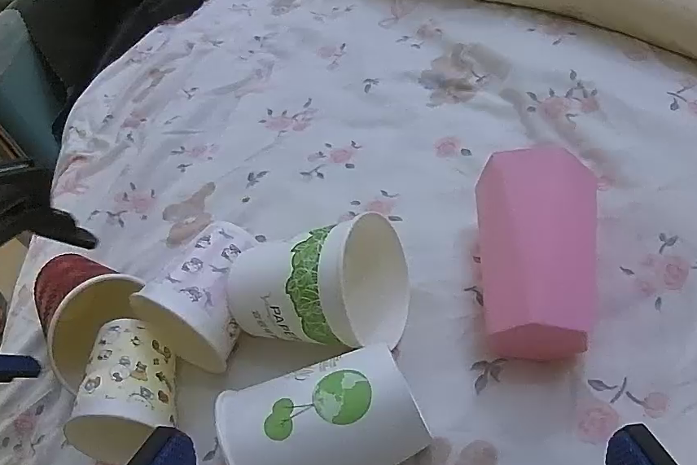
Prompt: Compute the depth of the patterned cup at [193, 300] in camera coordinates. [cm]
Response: 24.8 cm

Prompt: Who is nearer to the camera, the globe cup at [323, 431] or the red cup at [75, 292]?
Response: the globe cup

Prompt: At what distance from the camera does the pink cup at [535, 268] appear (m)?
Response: 0.215 m

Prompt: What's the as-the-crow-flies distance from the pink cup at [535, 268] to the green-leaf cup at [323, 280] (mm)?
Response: 94 mm

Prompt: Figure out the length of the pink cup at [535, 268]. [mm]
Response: 104 mm

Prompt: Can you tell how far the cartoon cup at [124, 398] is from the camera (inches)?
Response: 8.8 in

